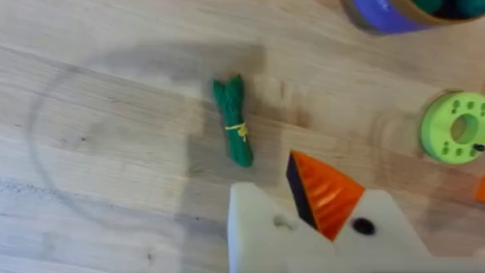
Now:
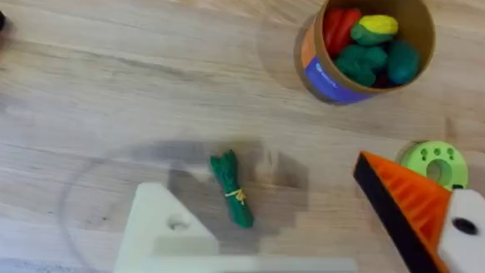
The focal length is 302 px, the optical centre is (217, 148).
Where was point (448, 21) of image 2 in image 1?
out of view
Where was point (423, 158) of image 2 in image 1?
[453, 111]
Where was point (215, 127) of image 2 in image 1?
[222, 44]
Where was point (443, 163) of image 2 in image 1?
[472, 119]
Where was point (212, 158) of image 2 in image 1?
[215, 82]
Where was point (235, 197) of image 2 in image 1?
[237, 131]
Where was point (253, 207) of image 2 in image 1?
[254, 145]
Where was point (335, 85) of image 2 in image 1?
[385, 7]
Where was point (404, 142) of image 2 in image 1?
[437, 89]
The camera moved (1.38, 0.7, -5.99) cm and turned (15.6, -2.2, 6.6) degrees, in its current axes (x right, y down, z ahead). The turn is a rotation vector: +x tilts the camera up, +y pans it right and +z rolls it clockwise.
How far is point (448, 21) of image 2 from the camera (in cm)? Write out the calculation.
Same point in image 1: out of view, so can't triangulate
Depth by eye: about 45.8 cm
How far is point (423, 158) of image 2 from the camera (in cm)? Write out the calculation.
Same point in image 1: (453, 111)
Lens distortion: small
Corrected for the turn = (453, 111) rotated by (-15.6, 2.2, -6.6) degrees = (469, 165)
Parallax in x = 469 - 423 = 46 px
Pixels from centre = 469 - 217 = 252 px
Depth = (focal length * move right - pixels from centre * move ahead) / parallax = (302 * 1.38 - 252 * (-5.99)) / 46 = (416.76 - (-1509.48)) / 46 = 1926.24 / 46 = 41.9 cm
